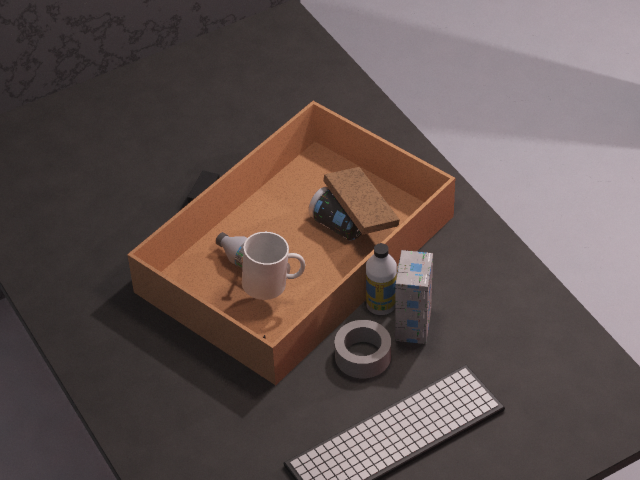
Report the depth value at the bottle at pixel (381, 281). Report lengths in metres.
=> 3.3
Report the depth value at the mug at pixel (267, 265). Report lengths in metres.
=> 3.3
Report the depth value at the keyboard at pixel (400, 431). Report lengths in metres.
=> 3.2
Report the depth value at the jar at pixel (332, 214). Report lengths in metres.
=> 3.5
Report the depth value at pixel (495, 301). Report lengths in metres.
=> 3.4
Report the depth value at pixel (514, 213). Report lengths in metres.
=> 4.4
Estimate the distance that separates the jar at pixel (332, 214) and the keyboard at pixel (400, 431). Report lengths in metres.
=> 0.6
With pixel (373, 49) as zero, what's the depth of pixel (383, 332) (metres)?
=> -1.6
